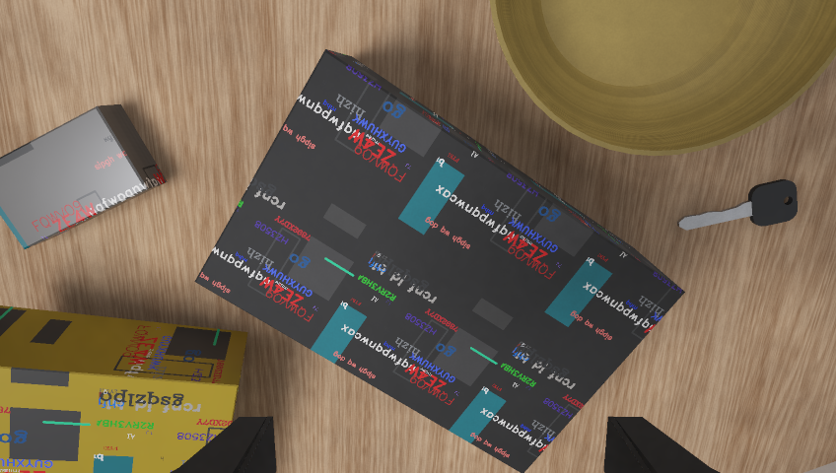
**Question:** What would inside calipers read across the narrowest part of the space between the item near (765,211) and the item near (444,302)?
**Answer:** 2.3 cm

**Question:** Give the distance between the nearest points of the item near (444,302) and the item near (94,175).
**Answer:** 4.6 cm

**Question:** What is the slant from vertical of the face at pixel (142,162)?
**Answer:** 0 deg

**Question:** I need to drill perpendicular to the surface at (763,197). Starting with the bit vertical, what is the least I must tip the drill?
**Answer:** 0 deg

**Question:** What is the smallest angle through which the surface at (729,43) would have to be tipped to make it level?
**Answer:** 40 deg

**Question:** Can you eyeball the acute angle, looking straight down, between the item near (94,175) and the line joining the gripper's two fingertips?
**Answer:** 25 deg

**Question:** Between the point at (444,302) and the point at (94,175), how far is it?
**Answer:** 16.9 cm

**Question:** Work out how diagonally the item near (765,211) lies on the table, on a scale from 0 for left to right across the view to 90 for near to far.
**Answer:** 14 deg

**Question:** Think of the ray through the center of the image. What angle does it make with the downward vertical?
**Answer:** 17 deg

